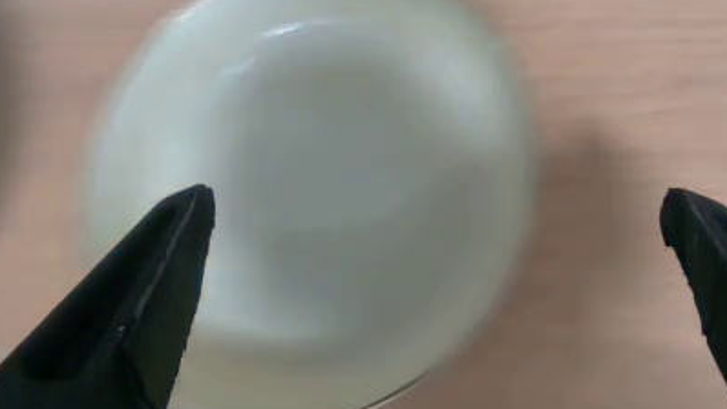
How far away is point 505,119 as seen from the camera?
194 mm

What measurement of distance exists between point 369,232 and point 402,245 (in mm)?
13

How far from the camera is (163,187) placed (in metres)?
0.227

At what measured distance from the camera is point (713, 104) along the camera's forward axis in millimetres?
184

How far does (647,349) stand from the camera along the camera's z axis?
17.0cm

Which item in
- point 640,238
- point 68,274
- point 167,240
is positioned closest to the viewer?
point 167,240

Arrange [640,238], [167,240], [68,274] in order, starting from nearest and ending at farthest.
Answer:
[167,240]
[640,238]
[68,274]

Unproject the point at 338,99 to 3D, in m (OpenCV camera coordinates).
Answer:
(-0.009, -0.038, 0.221)

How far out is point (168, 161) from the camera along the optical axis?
22.9cm

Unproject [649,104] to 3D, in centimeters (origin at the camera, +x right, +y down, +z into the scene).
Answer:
(9.3, -3.2, 19.0)

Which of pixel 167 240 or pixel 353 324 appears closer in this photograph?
pixel 167 240

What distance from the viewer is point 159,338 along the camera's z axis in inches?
3.62

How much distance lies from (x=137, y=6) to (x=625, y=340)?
248 mm

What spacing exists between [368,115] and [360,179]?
0.078 ft

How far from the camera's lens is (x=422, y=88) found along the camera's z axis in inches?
8.37

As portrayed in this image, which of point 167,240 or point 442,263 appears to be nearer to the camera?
point 167,240

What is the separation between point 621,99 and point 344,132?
0.096 meters

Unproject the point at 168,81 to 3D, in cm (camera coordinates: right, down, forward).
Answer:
(-7.1, -4.5, 22.5)

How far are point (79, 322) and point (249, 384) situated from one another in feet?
0.384

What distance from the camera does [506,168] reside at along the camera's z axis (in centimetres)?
19.1

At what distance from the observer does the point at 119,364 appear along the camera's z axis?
8.0cm

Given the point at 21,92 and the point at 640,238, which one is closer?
the point at 640,238

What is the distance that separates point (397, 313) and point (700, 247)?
106mm
